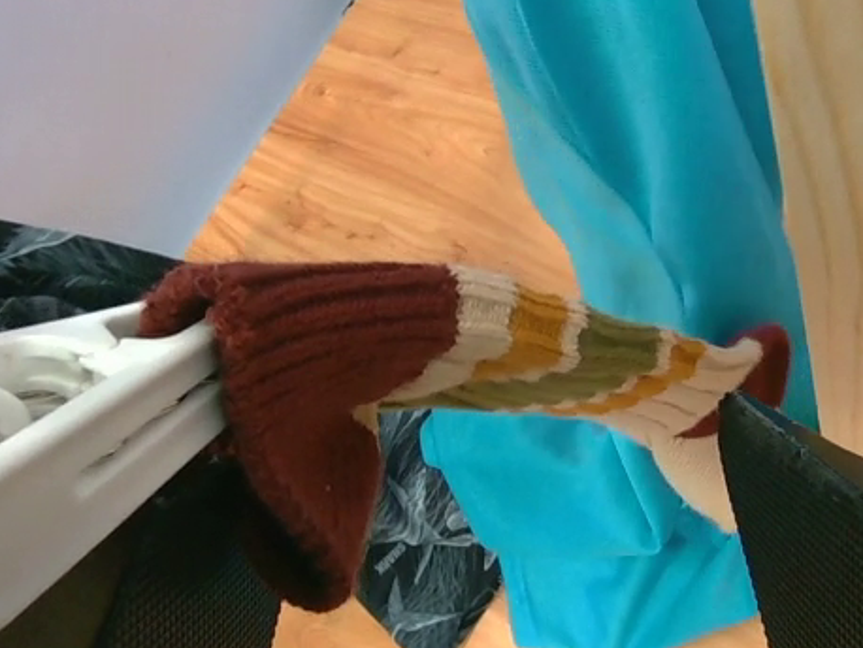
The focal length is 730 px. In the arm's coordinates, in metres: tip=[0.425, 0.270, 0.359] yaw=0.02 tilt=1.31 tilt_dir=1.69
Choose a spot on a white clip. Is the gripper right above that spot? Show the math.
White clip: at (61, 428)
Spot straight below the gripper: (717, 555)
Offset right in the picture ≈ -0.003 m
Offset up in the picture ≈ -0.028 m, ignoring height (the point only appears above the landing spot because of the viewpoint)
Picture right, in the arm's axes = (cos(yaw), sin(yaw)) = (cos(0.02), sin(0.02)) = (1.000, 0.020)
Picture up, in the arm's axes = (-sin(yaw), cos(yaw)) = (-0.020, 1.000)
Move = offset right * picture right + offset up * picture up = -0.003 * (1.000, 0.020) + (-0.028) * (-0.020, 1.000) = (-0.002, -0.028) m
Target = tip + move = (0.425, 0.270) + (-0.002, -0.028) = (0.423, 0.242) m
Distance to move = sqrt((-0.002)^2 + (-0.028)^2) = 0.028 m
Lined up (within 0.02 m)? 0.028 >= 0.02, so no
